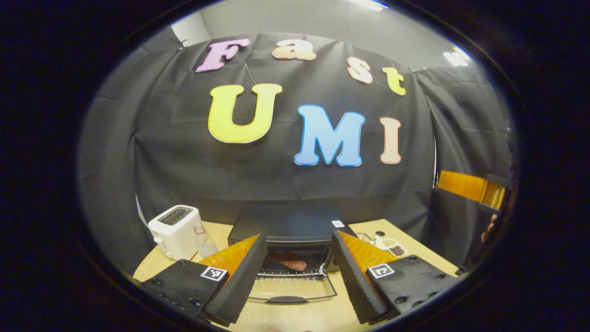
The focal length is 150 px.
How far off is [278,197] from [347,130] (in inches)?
19.48

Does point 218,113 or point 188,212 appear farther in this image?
point 218,113

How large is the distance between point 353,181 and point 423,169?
0.489 m

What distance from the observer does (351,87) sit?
0.647 meters

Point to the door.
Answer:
(295,292)

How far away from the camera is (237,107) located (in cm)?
59.2

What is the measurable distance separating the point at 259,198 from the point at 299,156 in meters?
0.289

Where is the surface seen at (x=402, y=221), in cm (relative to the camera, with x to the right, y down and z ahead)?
(76.3, 44.1, 77.5)

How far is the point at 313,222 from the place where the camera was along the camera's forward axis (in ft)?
1.365

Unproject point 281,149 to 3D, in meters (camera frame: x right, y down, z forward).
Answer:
(-0.059, -0.081, 0.647)

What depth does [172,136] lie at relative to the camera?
532 millimetres

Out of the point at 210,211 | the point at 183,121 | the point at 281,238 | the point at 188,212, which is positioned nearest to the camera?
the point at 281,238

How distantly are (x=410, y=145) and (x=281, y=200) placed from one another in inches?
36.00

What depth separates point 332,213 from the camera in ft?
1.615

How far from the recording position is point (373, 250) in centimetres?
8.9

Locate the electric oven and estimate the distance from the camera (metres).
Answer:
(285, 231), 0.358 metres

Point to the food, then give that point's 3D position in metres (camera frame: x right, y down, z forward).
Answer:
[295, 265], at (0.001, 0.327, 0.339)

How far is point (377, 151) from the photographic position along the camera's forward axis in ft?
2.369

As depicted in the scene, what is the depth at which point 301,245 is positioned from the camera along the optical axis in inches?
12.43

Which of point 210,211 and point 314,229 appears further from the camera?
point 210,211
